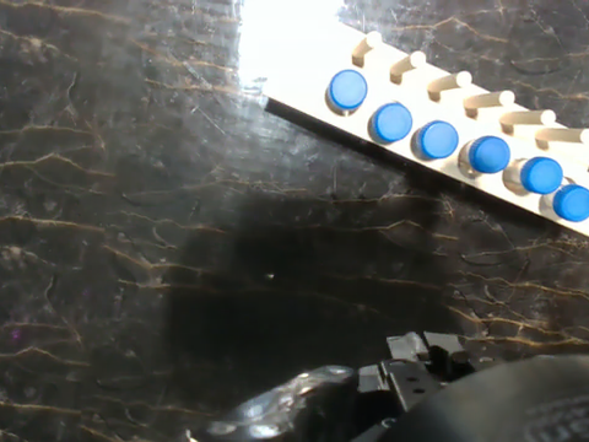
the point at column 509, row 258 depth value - 42.6 cm.
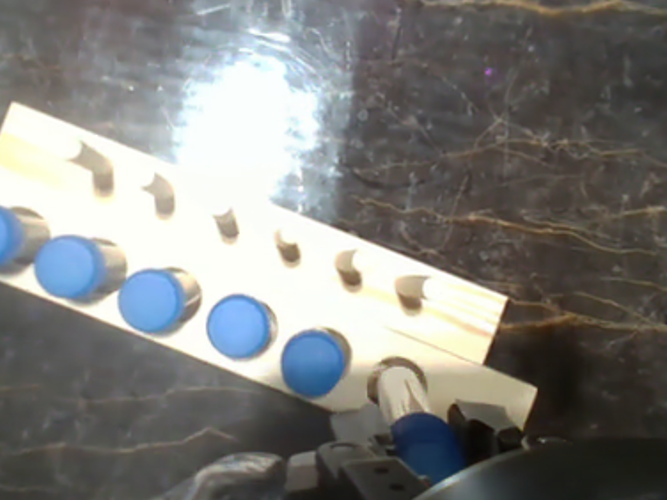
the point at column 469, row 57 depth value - 37.7 cm.
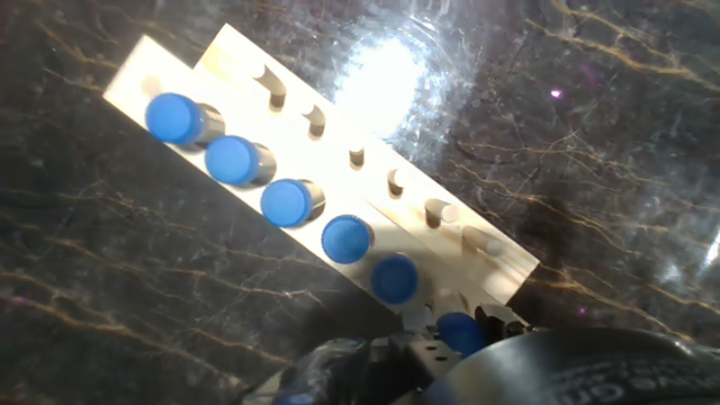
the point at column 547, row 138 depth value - 31.8 cm.
